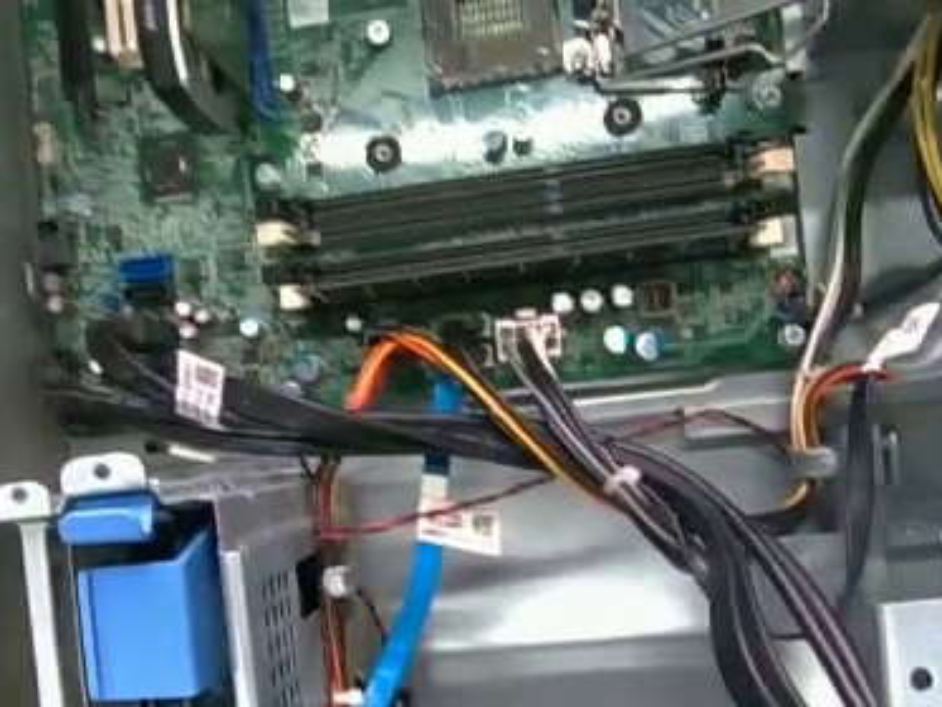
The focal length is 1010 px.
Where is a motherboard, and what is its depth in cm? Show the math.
Position in the image: (476, 99)
Edges: (36, 128), (794, 128)
Apparent size = 794 - 36 = 758 px
Real size: about 24.4 cm
Distance from the camera = focal length * real size / apparent size = 1010 * 24.4 / 758 = 32.5 cm
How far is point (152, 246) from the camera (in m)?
0.337
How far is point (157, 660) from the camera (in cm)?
19.4
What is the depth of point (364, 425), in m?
0.262
